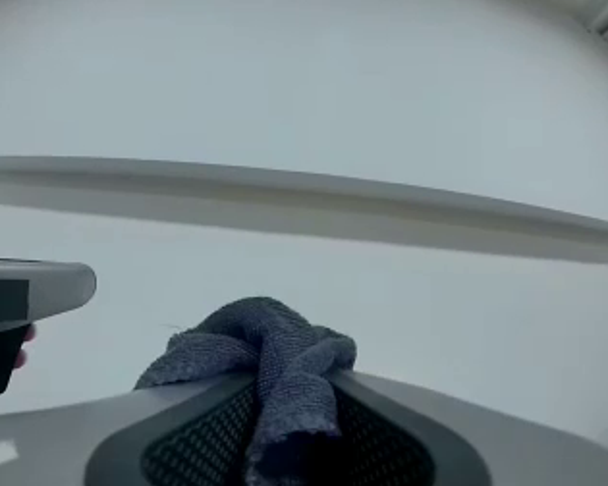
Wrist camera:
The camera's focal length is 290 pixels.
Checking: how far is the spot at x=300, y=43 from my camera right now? I'd say 986mm.
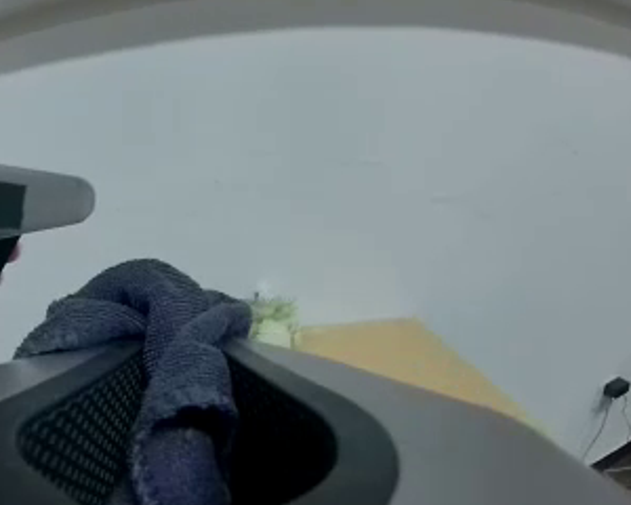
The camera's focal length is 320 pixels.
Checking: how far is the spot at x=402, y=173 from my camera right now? I'd say 629mm.
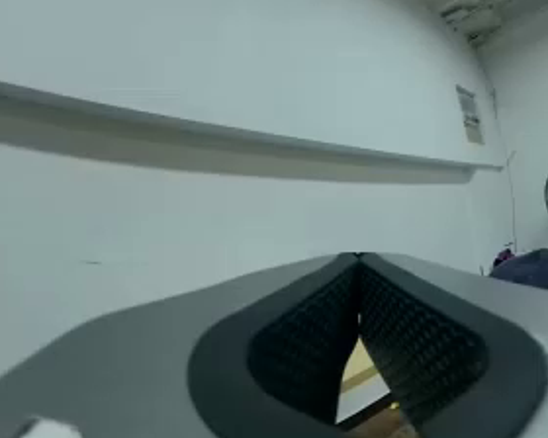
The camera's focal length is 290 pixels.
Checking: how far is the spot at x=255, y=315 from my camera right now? I'd say 79mm.
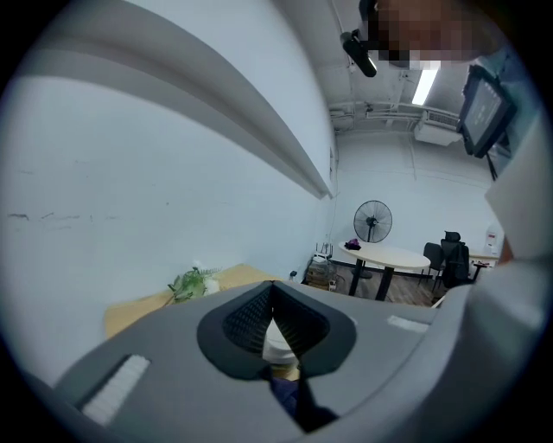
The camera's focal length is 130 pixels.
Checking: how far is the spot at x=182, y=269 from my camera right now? I'd say 389mm.
